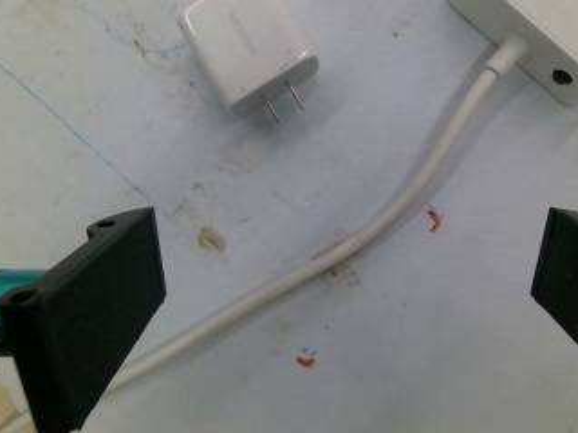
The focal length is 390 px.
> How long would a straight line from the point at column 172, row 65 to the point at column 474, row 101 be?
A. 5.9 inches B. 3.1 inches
A
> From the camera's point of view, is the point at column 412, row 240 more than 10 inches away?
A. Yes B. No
B
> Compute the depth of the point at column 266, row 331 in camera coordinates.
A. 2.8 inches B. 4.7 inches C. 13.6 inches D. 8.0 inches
D
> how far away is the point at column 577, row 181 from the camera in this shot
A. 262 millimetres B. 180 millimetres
B
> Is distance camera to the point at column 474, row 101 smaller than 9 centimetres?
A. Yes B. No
B
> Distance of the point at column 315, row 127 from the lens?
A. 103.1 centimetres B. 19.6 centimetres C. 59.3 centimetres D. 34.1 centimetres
B
